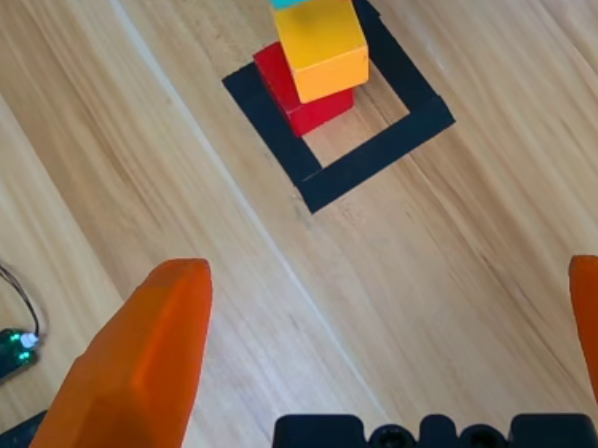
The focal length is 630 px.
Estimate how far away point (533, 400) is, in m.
0.347
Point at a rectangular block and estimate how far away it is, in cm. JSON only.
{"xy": [311, 115], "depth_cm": 36.3}
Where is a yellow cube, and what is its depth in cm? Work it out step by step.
Pixel: (322, 39)
Edge pixels: (286, 58), (363, 32)
Size in the image = sqrt((363 - 286)**2 + (58 - 32)**2) = 81 px
True size ~ 3.9 cm
Depth = focal length * true size / size in the image = 630 * 3.9 / 81 = 30.3 cm
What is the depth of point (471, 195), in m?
0.367
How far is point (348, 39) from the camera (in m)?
0.298
